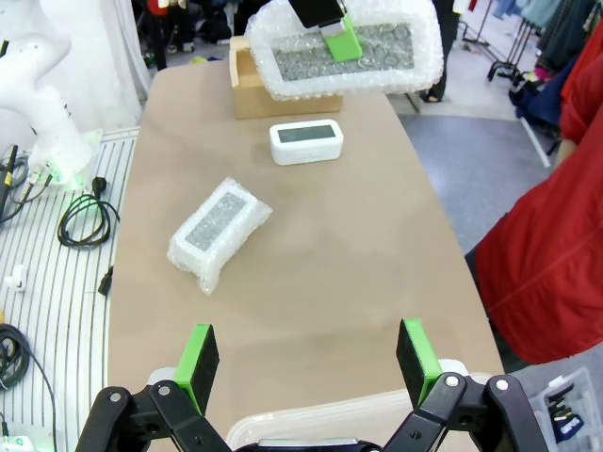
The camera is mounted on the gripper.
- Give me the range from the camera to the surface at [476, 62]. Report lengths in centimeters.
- Roughly 290.6 cm
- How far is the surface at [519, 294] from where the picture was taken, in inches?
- Roughly 22.1 in
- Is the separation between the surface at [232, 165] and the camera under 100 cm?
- Yes
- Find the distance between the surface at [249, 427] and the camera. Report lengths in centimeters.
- Roughly 31.3 cm
